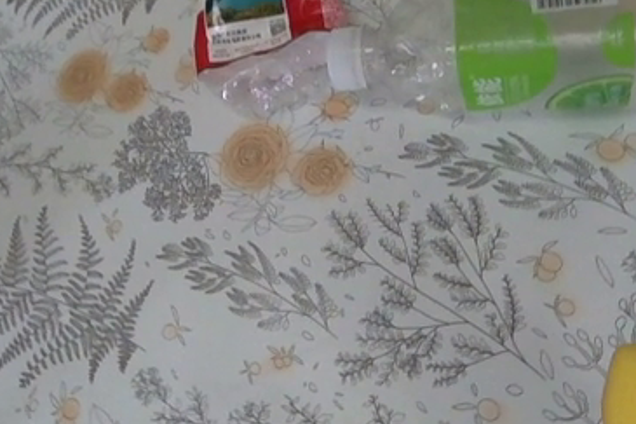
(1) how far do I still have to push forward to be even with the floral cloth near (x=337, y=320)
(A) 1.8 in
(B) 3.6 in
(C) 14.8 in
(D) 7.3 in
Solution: (D) 7.3 in
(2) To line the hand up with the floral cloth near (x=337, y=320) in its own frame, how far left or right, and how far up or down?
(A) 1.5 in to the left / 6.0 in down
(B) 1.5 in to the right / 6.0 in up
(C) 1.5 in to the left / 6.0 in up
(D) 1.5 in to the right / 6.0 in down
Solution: (D) 1.5 in to the right / 6.0 in down
